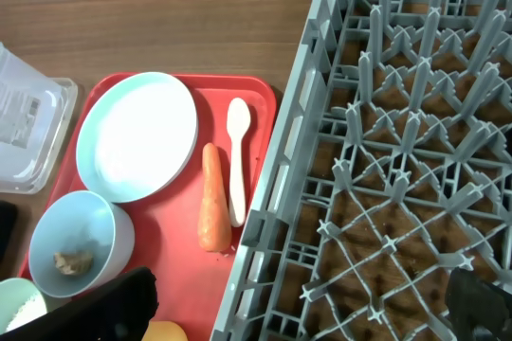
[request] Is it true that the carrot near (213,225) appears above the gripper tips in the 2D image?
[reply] Yes
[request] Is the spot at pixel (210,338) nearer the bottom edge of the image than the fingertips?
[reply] Yes
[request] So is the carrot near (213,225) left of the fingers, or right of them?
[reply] Left
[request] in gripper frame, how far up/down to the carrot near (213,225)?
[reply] 0.117 m down
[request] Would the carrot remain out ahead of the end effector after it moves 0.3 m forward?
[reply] No
